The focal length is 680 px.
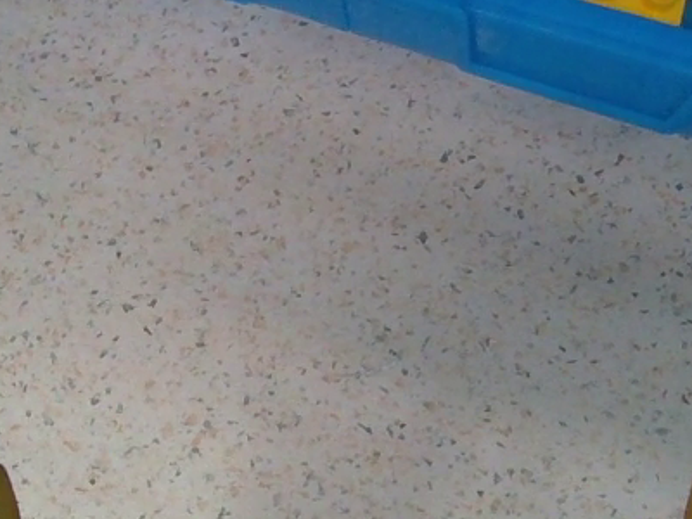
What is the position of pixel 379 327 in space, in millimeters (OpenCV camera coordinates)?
(12, 23, 234)

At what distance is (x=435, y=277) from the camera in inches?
9.29

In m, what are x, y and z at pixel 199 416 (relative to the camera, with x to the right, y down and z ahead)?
(-0.050, 0.054, 0.234)

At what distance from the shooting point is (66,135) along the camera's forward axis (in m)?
0.270

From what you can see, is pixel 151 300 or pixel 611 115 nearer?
pixel 611 115

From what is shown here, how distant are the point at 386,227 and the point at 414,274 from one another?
2.0cm

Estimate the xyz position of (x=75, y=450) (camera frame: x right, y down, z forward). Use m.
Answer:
(-0.095, 0.067, 0.237)

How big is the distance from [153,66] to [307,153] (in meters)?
0.077

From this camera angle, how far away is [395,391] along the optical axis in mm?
228

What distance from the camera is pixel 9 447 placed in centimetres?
24.0

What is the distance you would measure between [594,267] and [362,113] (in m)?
0.100

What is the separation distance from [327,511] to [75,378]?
0.102m

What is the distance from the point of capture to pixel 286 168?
254mm

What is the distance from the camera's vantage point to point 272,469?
8.93 inches

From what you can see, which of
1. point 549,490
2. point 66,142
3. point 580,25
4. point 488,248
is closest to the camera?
point 580,25

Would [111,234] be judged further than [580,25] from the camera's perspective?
Yes

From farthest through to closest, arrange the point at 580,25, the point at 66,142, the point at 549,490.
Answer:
the point at 66,142 → the point at 549,490 → the point at 580,25

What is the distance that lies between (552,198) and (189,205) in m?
0.133

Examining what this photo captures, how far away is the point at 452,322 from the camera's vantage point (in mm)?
231

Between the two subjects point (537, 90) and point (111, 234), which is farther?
point (111, 234)

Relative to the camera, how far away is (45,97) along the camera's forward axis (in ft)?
0.904

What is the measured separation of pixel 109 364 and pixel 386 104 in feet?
0.457

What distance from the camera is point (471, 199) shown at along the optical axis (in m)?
0.241
